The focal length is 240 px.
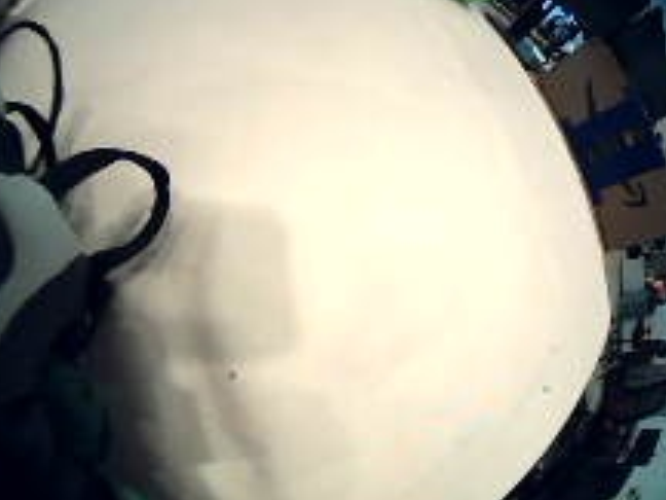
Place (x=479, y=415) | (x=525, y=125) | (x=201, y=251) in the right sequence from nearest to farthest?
1. (x=201, y=251)
2. (x=479, y=415)
3. (x=525, y=125)

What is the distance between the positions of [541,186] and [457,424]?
15.5cm

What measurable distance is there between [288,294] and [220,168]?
4.0 cm

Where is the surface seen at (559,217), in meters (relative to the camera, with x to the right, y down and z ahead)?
(0.168, -0.020, 0.130)

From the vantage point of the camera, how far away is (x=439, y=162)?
91 millimetres

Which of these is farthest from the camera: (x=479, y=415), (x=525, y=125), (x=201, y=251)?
(x=525, y=125)

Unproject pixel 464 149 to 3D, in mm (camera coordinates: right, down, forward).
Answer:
(63, -48, 98)

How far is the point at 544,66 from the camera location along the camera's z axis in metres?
0.294

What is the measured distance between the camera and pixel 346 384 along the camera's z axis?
0.215 feet

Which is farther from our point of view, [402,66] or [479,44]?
[479,44]

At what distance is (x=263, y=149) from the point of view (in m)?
0.066

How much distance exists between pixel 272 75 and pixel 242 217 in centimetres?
5.4

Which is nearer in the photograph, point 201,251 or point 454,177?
point 201,251

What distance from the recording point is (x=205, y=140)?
6.1 cm

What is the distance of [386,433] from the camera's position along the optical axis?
69 millimetres

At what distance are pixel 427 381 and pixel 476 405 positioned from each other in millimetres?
37

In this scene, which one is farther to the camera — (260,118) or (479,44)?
(479,44)

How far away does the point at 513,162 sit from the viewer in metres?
0.115

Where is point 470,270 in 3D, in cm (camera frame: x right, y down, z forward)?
(5.5, 0.9, 8.8)

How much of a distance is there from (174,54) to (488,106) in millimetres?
171

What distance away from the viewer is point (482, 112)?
112mm

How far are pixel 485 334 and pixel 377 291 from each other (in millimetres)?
58

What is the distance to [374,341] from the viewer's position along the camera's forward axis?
0.230ft
